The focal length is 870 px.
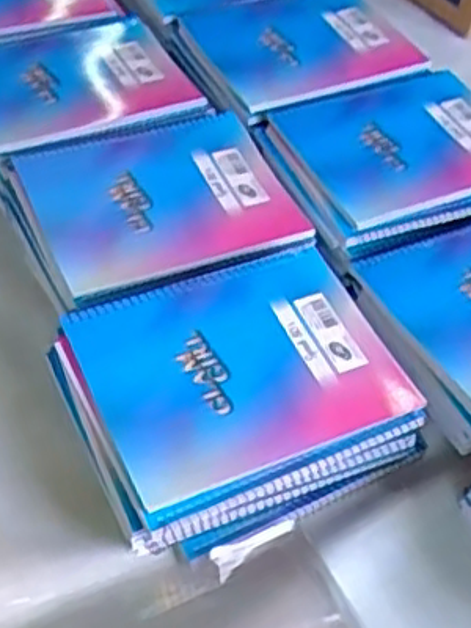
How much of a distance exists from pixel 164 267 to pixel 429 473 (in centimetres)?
24.1

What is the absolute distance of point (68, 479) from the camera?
583 millimetres

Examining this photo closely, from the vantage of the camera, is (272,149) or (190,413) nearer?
(190,413)

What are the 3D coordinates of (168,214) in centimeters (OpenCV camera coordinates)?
(-5.3, -7.8, 68.1)

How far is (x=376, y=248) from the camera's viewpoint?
70.1 cm

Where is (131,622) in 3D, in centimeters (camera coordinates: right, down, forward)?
(-6.4, 19.0, 53.2)

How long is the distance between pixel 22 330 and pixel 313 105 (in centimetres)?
34.4

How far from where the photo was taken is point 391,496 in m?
0.62

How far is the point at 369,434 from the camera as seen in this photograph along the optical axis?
567mm

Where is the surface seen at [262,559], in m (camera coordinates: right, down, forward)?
(0.017, 0.157, 0.562)

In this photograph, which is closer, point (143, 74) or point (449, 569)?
point (449, 569)

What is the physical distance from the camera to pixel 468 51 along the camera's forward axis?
1030 mm

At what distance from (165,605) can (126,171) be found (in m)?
0.34

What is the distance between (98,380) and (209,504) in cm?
11.0

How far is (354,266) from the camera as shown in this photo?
2.289 ft

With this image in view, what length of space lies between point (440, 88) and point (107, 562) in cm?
54.3

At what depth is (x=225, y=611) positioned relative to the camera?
54.5 cm

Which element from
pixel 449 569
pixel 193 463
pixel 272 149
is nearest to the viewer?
pixel 193 463

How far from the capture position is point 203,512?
519 mm

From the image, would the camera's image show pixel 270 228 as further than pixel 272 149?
No

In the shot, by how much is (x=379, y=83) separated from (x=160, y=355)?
0.40 m

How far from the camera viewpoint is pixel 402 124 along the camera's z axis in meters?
0.80

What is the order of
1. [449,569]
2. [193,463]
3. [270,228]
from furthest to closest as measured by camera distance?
1. [270,228]
2. [449,569]
3. [193,463]
